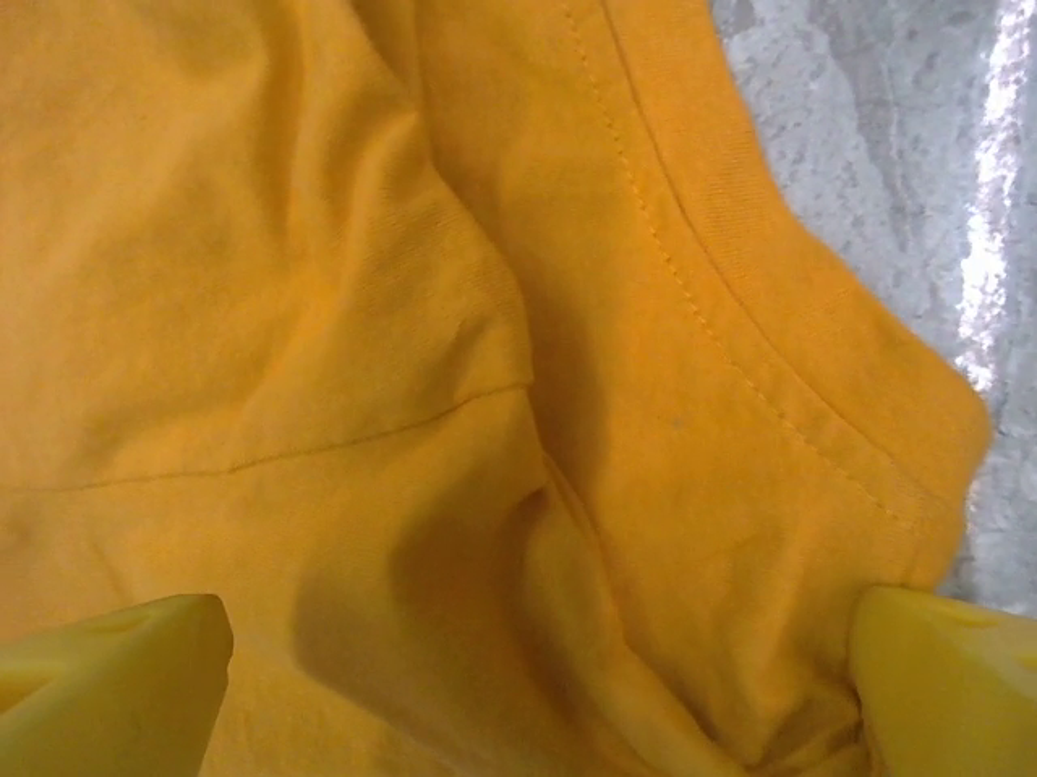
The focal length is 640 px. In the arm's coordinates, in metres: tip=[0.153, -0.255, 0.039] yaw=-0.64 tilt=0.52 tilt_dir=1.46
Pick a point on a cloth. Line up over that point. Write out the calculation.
Cloth: pixel (430, 339)
Where the gripper would land: (556, 601)
Gap right in the image ~ -0.019 m
Gap up in the image ~ 0.043 m
Image right, in the arm's axes = (cos(yaw), sin(yaw)) = (cos(-0.64), sin(-0.64)) = (0.802, -0.597)
Image up, in the arm's axes = (-sin(yaw), cos(yaw)) = (0.597, 0.802)
Move = gap right * image right + gap up * image up = -0.019 * (0.802, -0.597) + 0.043 * (0.597, 0.802) = (0.010, 0.046) m
New position = tip + move = (0.153, -0.255) + (0.010, 0.046) = (0.163, -0.209) m
Distance to move = sqrt(0.010**2 + 0.046**2) = 0.047 m
Lined up before the move (within 0.02 m)? 0.047 >= 0.02, so no
